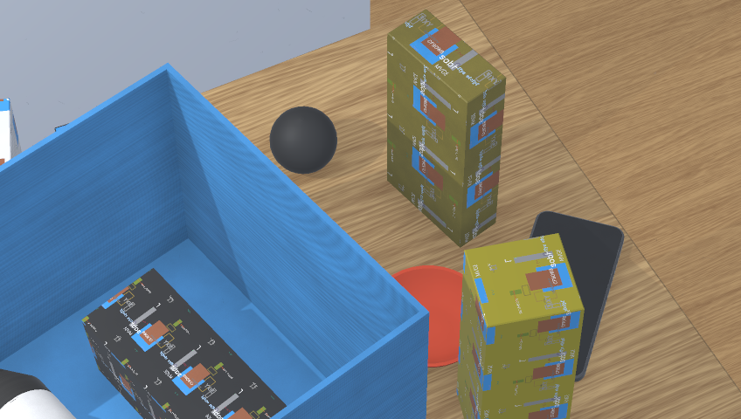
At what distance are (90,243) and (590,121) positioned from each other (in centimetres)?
132.2

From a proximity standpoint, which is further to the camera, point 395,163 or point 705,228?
point 705,228

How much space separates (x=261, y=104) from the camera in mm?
1845

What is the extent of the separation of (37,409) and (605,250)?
1.626 feet

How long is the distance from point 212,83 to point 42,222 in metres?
0.606

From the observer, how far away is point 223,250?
170.1cm

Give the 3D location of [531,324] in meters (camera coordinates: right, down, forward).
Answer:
(0.114, 0.081, 1.479)

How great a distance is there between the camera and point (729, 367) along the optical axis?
2.626 metres

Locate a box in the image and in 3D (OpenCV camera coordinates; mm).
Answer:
(444,127), at (58, -65, 1651)

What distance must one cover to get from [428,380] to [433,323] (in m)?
0.052

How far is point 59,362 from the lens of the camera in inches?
66.15

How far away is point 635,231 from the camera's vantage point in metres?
2.753

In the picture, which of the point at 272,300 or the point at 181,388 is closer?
the point at 181,388

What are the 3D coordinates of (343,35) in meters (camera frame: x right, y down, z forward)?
(-0.028, -0.185, 2.223)

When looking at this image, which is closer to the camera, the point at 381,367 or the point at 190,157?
the point at 381,367

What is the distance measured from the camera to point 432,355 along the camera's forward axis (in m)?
1.681

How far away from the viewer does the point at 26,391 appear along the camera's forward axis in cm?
155.7

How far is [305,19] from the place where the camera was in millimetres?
2174
